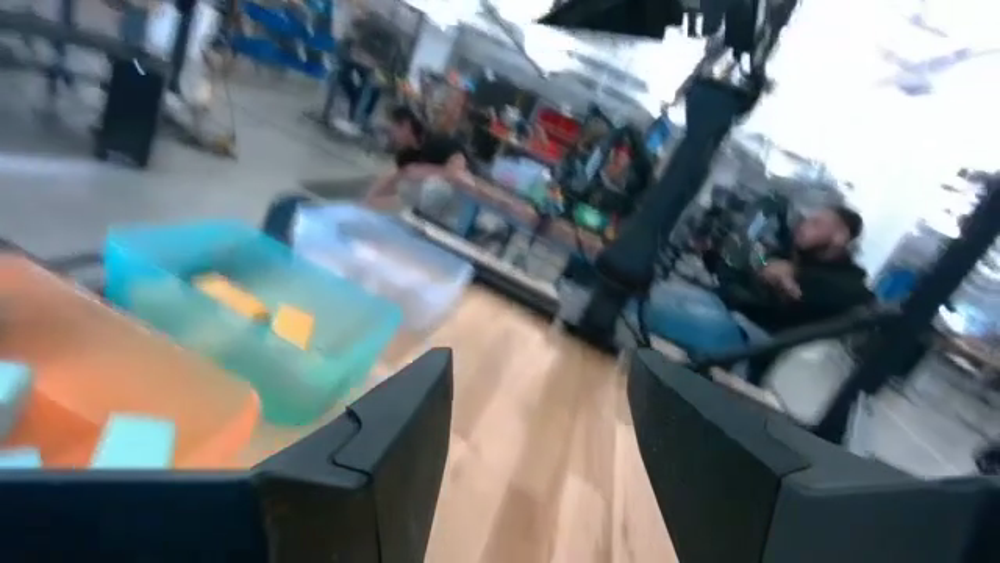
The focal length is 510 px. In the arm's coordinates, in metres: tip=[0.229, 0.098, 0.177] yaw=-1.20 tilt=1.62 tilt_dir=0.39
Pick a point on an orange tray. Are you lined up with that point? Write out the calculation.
Orange tray: pixel (110, 366)
Spot straight below the gripper: below the picture
Gap right in the picture ~ -0.182 m
Gap up in the picture ~ 0.153 m
Picture right, in the arm's axes = (cos(yaw), sin(yaw)) = (cos(-1.20), sin(-1.20)) = (0.362, -0.932)
Picture up, in the arm's axes = (-sin(yaw), cos(yaw)) = (0.932, 0.362)
Move = gap right * picture right + gap up * picture up = -0.182 * (0.362, -0.932) + 0.153 * (0.932, 0.362) = (0.077, 0.225) m
New position = tip + move = (0.229, 0.098) + (0.077, 0.225) = (0.306, 0.323) m
Distance to move = sqrt(0.077**2 + 0.225**2) = 0.238 m
Lined up (within 0.02 m)? 0.238 >= 0.02, so no
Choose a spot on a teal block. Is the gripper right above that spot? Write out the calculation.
Teal block: pixel (136, 437)
Spot straight below the gripper: below the picture
Gap right in the picture ~ -0.140 m
Gap up in the picture ~ 0.115 m
Picture right, in the arm's axes = (cos(yaw), sin(yaw)) = (cos(-1.20), sin(-1.20)) = (0.362, -0.932)
Picture up, in the arm's axes = (-sin(yaw), cos(yaw)) = (0.932, 0.362)
Move = gap right * picture right + gap up * picture up = -0.140 * (0.362, -0.932) + 0.115 * (0.932, 0.362) = (0.057, 0.172) m
New position = tip + move = (0.229, 0.098) + (0.057, 0.172) = (0.286, 0.270) m
Distance to move = sqrt(0.057**2 + 0.172**2) = 0.181 m
Lined up (within 0.02 m)? 0.181 >= 0.02, so no
